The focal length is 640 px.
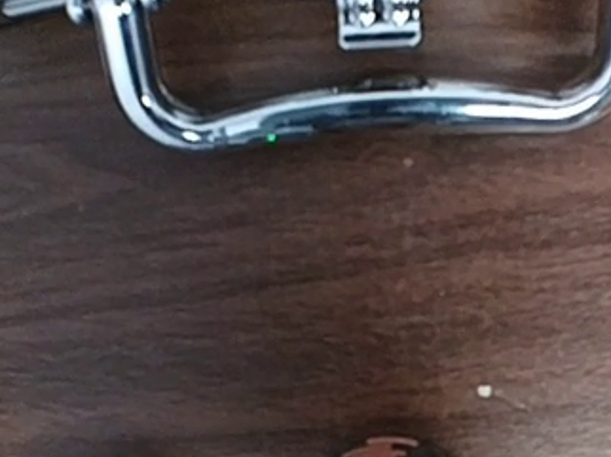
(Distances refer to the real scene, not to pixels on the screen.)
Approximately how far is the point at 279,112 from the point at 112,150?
4.1cm

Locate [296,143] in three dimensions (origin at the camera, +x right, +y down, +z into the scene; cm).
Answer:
(-0.2, -1.8, 13.2)

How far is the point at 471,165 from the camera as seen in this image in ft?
0.416

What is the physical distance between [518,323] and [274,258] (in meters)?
0.052

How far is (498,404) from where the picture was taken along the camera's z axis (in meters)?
0.123

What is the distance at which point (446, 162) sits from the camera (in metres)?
0.128

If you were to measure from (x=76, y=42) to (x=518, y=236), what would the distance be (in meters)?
0.109

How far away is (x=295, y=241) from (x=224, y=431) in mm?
43

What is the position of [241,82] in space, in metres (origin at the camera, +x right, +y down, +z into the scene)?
(-0.014, -0.031, 0.134)

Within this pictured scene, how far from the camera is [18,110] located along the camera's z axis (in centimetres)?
14.2

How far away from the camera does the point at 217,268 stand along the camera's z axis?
0.133 metres

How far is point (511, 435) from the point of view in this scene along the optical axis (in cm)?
12.2

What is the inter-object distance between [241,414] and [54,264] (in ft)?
0.178

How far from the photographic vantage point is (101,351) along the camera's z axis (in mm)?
136

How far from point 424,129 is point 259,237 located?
0.132 ft

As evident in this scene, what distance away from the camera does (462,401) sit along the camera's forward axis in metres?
0.124

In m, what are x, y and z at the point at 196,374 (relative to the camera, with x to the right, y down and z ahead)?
(-0.024, 0.030, 0.132)

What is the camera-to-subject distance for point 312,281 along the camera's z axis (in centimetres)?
13.0
